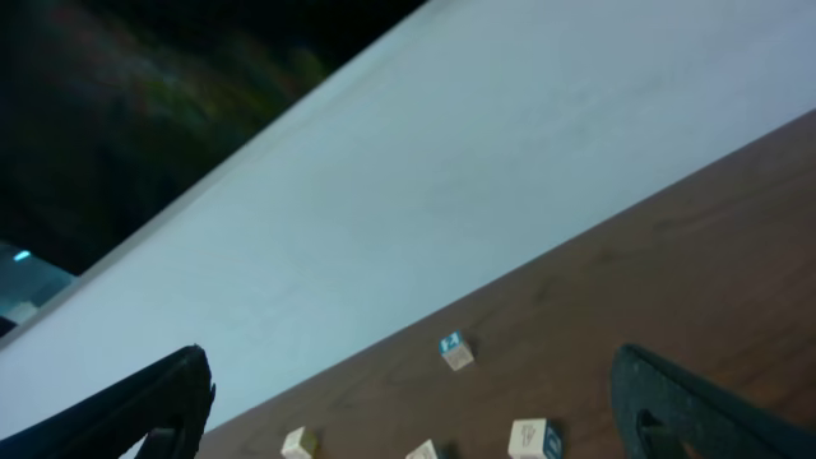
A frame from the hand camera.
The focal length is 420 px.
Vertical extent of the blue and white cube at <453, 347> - 3.0cm
